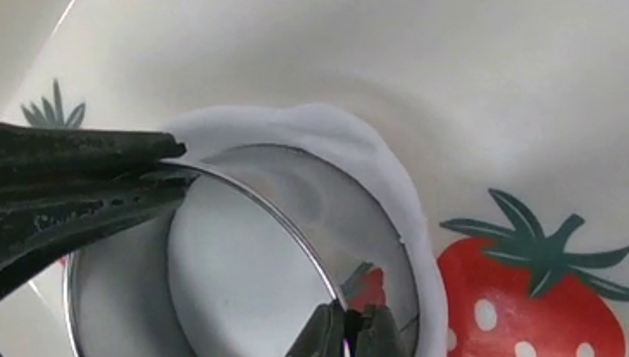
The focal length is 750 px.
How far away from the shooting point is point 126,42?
0.202 meters

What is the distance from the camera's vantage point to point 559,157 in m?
0.145

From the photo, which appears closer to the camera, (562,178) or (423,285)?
(562,178)

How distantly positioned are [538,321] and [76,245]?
9.9 cm

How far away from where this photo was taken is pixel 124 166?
15.4cm

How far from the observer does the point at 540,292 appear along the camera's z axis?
0.154m

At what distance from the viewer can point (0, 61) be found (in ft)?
0.761

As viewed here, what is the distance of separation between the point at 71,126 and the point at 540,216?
138 millimetres

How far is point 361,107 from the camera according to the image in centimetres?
16.8

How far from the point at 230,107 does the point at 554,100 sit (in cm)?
7.8

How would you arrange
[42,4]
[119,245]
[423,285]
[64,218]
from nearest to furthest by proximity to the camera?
[64,218] → [423,285] → [119,245] → [42,4]

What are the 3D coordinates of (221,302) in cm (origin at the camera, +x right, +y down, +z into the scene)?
(-2.4, 3.2, 19.5)

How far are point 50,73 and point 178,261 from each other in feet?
0.223

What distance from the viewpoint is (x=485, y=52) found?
0.489 ft

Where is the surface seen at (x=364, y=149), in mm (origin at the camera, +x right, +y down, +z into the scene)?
(12, -6, 170)

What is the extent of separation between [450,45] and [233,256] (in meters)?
0.077

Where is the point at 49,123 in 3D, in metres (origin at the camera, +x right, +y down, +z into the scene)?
(-0.077, -0.016, 0.227)

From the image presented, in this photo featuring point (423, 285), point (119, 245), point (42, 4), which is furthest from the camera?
point (42, 4)

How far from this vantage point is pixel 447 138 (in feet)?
0.518

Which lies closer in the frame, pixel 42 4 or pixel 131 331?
pixel 131 331

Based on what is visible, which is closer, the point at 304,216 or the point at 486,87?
the point at 486,87

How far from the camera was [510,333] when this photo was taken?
0.160 meters
